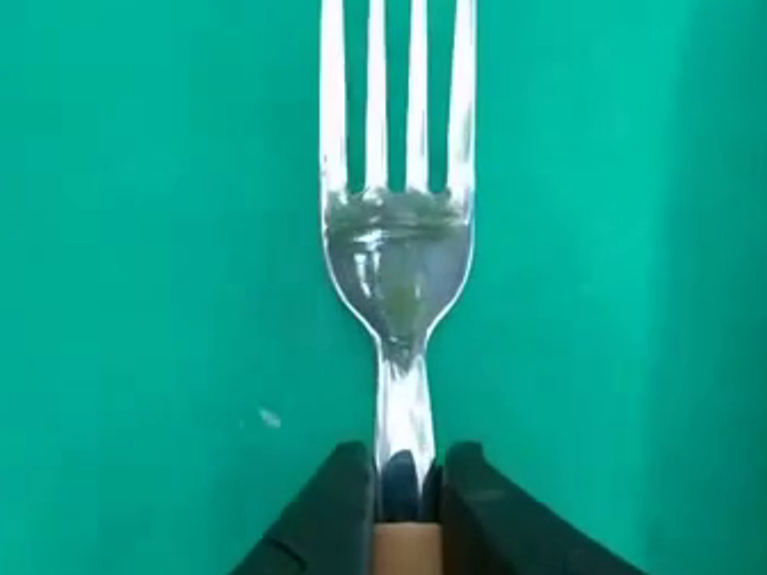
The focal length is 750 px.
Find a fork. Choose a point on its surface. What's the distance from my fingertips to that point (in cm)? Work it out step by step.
Where the fingertips would meet: pixel (423, 490), depth ≈ 10.9 cm
Fork: pixel (396, 231), depth ≈ 11.1 cm
Forward = object depth - fingertip depth = 11.1 - 10.9 = 0.2 cm
Right of the fingertips ≈ -0.4 cm
Down from the fingertips ≈ -3.8 cm
Distance = sqrt(forward^2 + right^2 + down^2) = sqrt(0.2^2 + (-0.4)^2 + (-3.8)^2) = 3.8 cm
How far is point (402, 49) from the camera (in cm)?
12.0
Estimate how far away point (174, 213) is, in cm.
13.7
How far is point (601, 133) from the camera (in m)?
0.139
